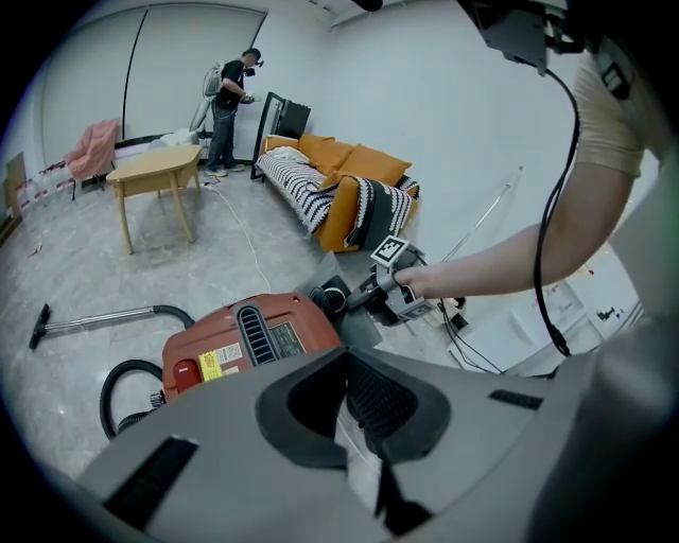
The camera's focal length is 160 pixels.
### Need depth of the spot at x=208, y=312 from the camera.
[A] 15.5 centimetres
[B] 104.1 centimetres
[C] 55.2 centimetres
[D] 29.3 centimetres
C

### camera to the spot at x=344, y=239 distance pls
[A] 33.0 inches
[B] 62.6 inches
A

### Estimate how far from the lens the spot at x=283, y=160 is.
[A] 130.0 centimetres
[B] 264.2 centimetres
A

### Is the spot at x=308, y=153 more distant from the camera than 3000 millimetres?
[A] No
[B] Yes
A

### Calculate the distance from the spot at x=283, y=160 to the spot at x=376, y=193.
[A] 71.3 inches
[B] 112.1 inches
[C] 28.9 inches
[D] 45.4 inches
D

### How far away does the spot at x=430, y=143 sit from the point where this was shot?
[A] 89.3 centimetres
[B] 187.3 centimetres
A

